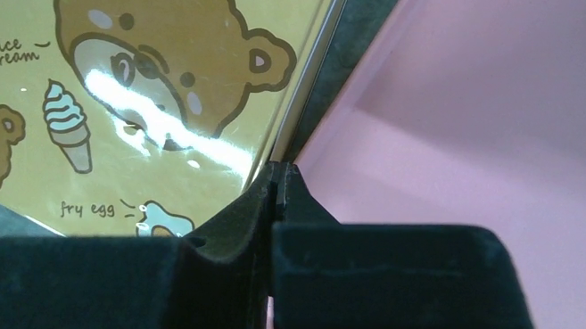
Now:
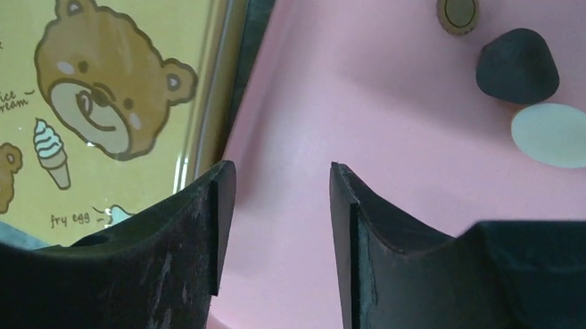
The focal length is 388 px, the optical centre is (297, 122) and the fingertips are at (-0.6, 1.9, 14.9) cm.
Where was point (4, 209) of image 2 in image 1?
out of view
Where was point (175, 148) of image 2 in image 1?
[246, 146]
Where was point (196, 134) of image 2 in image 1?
[279, 132]
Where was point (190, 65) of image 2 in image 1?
[288, 42]
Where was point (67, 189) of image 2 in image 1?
[86, 173]
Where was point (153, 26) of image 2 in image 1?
out of view
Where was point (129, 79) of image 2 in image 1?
[194, 48]
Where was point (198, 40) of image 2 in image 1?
[307, 10]
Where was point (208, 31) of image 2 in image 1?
[323, 0]
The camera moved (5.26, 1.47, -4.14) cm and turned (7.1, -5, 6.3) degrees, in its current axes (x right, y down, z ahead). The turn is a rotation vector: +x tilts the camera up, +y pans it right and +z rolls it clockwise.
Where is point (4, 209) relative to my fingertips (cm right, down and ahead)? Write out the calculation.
Same point in image 1: out of view, so can't triangulate
Depth ≈ 21.9 cm
Right of the camera ≈ -16.8 cm
Down from the camera ≈ 4.9 cm
From the fingertips = (right, down, depth) - fingertips = (-16.8, 4.9, 21.9) - (-0.6, 1.9, 14.9) = (-16.2, 3.0, 7.0) cm
Would closing now pinch that exact spot? no
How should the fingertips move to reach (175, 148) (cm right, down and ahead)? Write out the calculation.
Same point in image 1: (246, 146)
Lens distortion: small
With the camera's turn undone = (246, 146) rotated by (-7.1, 5, -6.3) degrees = (285, 198)
Shift in x = 285 - 175 = 110 px
Pixels from centre = 285 - 297 = -12 px
Depth = (focal length × move right - pixels from centre × move ahead) / shift = (388 × 5.26 - (-12) × (-4.14)) / 110 = (2040.88 - 49.68) / 110 = 1991.2 / 110 = 18.1 cm
Right of the camera = (x - centre x) × depth / focal length = (175 - 297) × 18.1 / 388 = -5.7 cm
Down from the camera = (y - centre y) × depth / focal length = (148 - 122) × 18.1 / 388 = 1.2 cm
From the fingertips = (right, down, depth) - fingertips = (-5.7, 1.2, 18.1) - (-0.6, 1.9, 14.9) = (-5.1, -0.7, 3.2) cm
Would closing now pinch that exact spot? no
